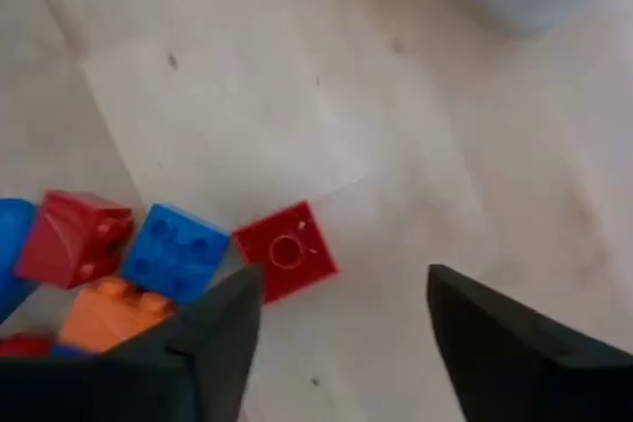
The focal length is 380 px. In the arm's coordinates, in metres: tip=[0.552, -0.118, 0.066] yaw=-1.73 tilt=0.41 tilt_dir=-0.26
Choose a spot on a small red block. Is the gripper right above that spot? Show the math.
Small red block: pixel (287, 251)
Where the gripper would land: (331, 263)
Gap right in the image: about -0.018 m
Gap up in the image: about 0.005 m
Image right, in the arm's axes = (cos(yaw), sin(yaw)) = (cos(-1.73), sin(-1.73)) = (-0.159, -0.987)
Image up, in the arm's axes = (-sin(yaw), cos(yaw)) = (0.987, -0.159)
Move = gap right * image right + gap up * image up = -0.018 * (-0.159, -0.987) + 0.005 * (0.987, -0.159) = (0.008, 0.017) m
New position = tip + move = (0.552, -0.118) + (0.008, 0.017) = (0.560, -0.101) m
Distance to move = sqrt(0.008^2 + 0.017^2) = 0.019 m
Lined up (within 0.02 m)? 0.019 < 0.02, so yes
